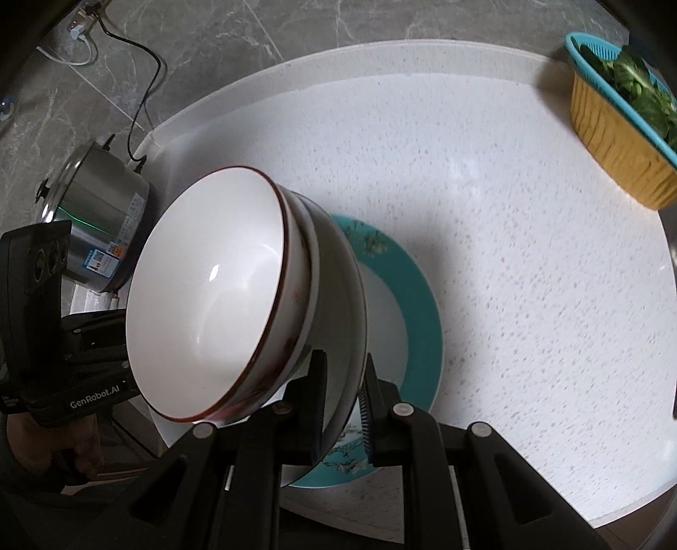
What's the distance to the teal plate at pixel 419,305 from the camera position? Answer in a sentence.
Seen from the camera, the teal plate at pixel 419,305 lies at a depth of 0.156 m.
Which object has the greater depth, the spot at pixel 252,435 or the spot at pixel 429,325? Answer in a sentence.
Comparing the spot at pixel 429,325 and the spot at pixel 252,435, the more distant object is the spot at pixel 429,325.
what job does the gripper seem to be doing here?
it looks like it's stacking or moving dishes on a counter.
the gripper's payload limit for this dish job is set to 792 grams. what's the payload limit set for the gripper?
the payload limit is 792 grams.
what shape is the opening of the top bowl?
it's round.
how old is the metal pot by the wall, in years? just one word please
unknown
